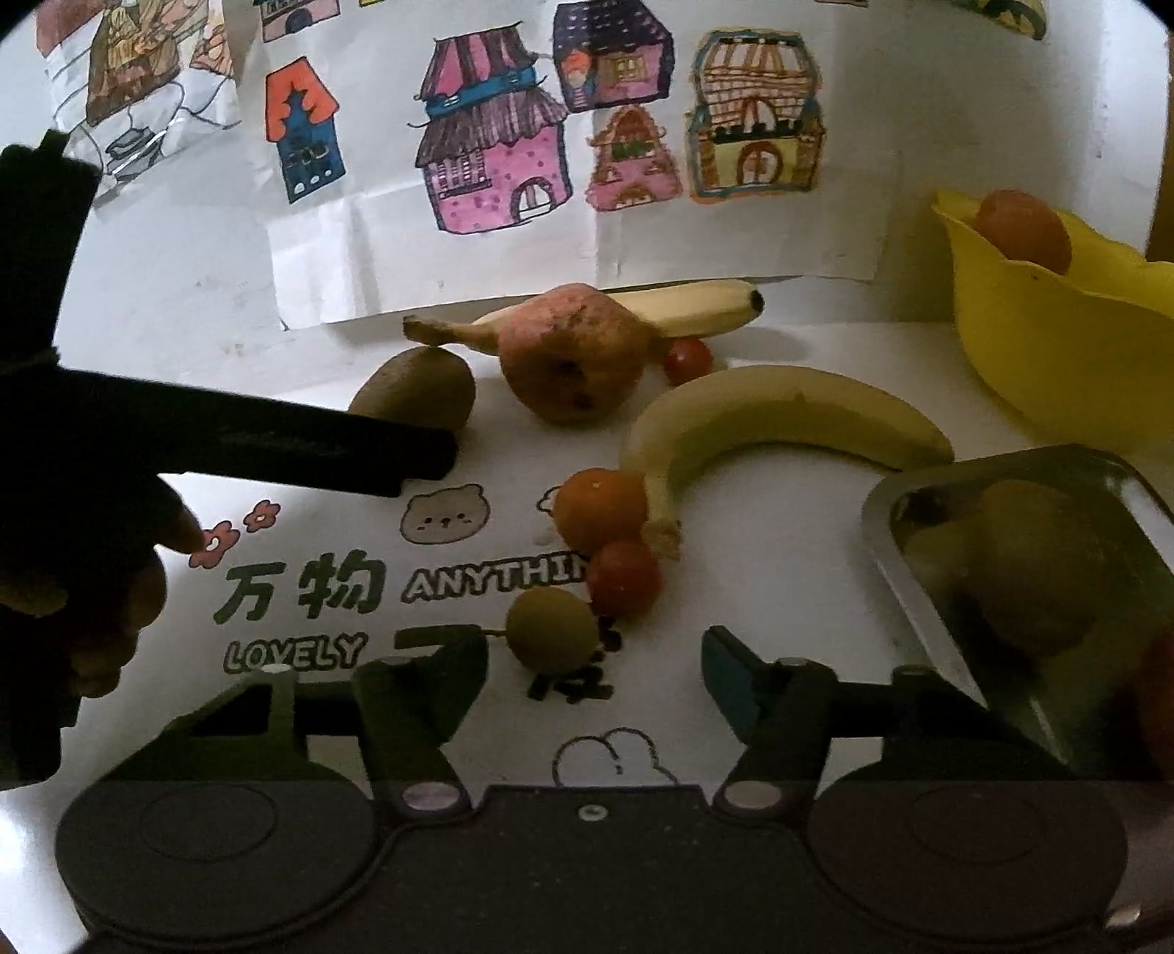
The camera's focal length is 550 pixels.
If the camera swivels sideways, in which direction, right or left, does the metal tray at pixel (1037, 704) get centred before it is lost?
right
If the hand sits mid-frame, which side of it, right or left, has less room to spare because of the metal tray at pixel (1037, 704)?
right
